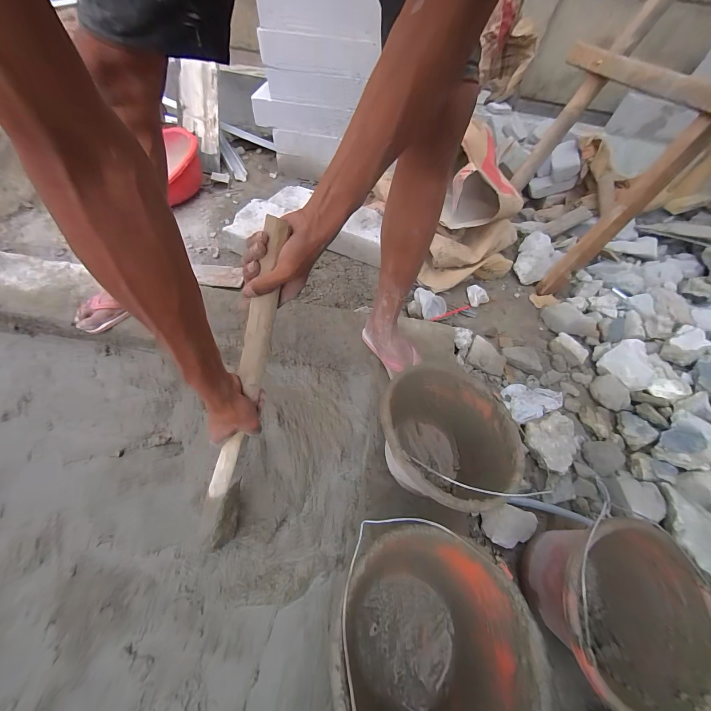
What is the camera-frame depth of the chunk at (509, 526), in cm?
59.3
